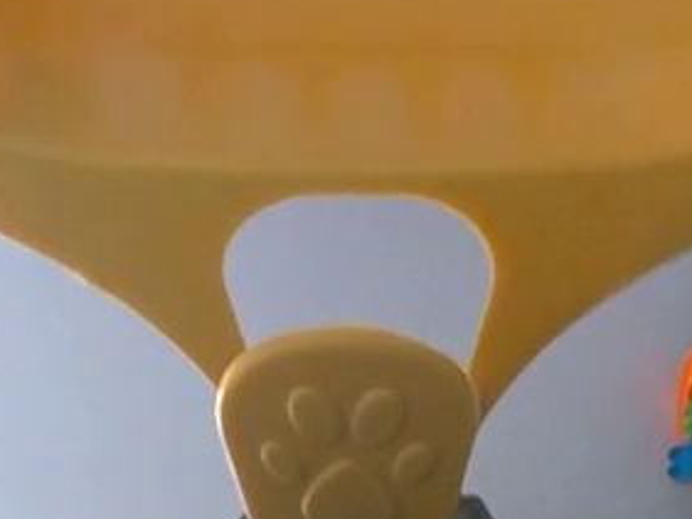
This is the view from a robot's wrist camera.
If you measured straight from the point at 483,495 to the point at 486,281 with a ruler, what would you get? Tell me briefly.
Measured in 3D, the distance from the point at 483,495 to the point at 486,281 is 8.3 inches.
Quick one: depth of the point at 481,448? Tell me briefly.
The camera is separated from the point at 481,448 by 40.4 inches.
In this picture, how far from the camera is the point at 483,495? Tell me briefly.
The depth of the point at 483,495 is 40.0 inches.
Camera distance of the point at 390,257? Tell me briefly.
The distance between the lens and the point at 390,257 is 42.3 inches.
